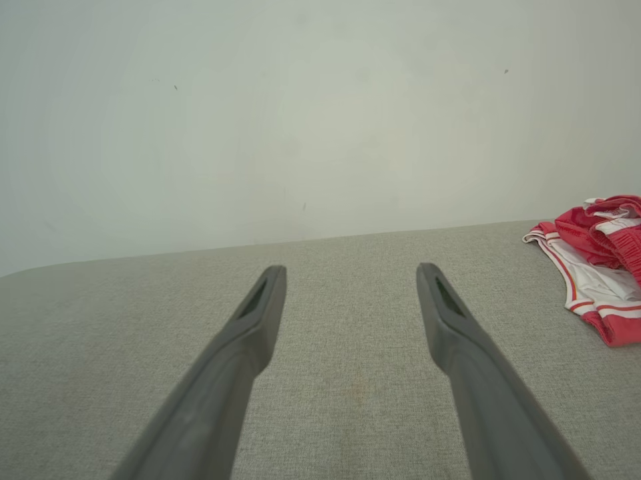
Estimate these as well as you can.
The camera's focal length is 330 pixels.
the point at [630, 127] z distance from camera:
515 mm
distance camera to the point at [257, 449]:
205 mm
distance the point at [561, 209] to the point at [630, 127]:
179 mm
